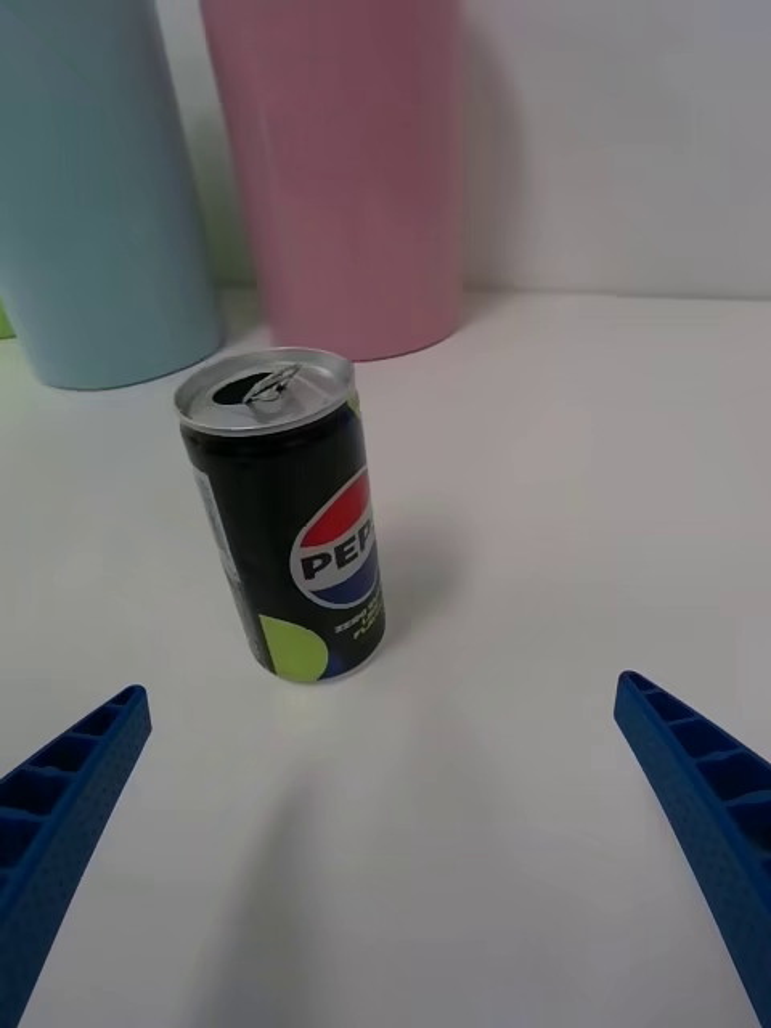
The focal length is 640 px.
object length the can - 4 inches.
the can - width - 2 inches.
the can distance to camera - 7 inches.
